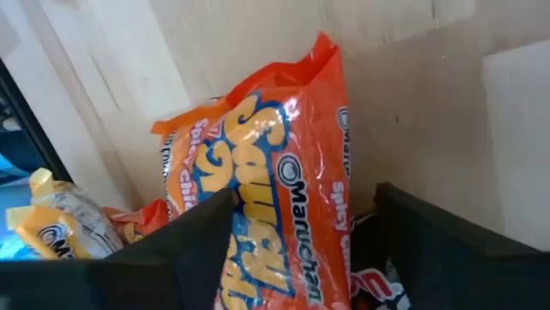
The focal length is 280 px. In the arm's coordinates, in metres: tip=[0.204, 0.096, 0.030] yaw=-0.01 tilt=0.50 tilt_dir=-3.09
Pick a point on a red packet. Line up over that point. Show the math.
Red packet: pixel (275, 186)
Where the gripper would land: (301, 202)
Gap right in the picture ≈ -0.003 m
Gap up in the picture ≈ 0.014 m
Picture right, in the arm's axes = (cos(yaw), sin(yaw)) = (cos(-0.01), sin(-0.01)) = (1.000, -0.010)
Picture up, in the arm's axes = (-sin(yaw), cos(yaw)) = (0.010, 1.000)
Move = gap right × picture right + gap up × picture up = -0.003 × (1.000, -0.010) + 0.014 × (0.010, 1.000) = (-0.003, 0.014) m
New position = tip + move = (0.204, 0.096) + (-0.003, 0.014) = (0.201, 0.110) m
Distance to move = √((-0.003)² + 0.014²) = 0.014 m
Already lined up (within 0.02 m)? 0.014 < 0.02, so yes
